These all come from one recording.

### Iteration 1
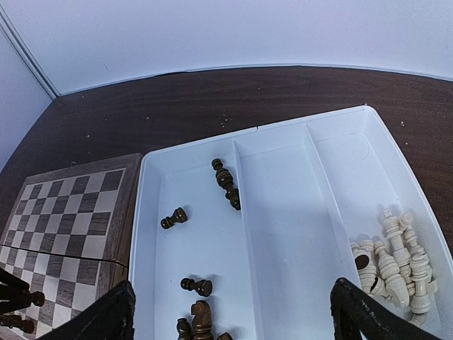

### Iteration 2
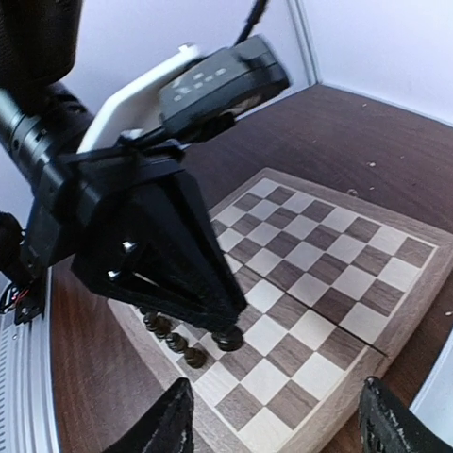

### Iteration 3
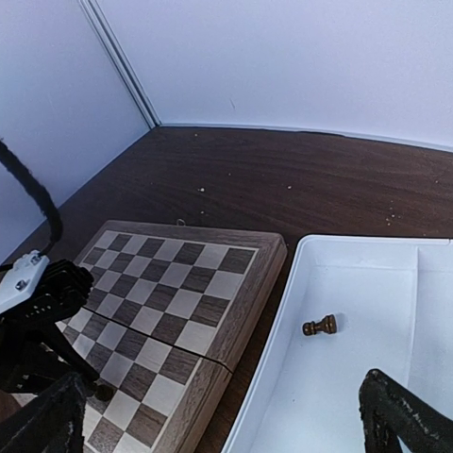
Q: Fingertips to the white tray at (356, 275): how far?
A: roughly 221 mm
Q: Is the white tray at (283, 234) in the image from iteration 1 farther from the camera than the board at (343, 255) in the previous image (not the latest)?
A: no
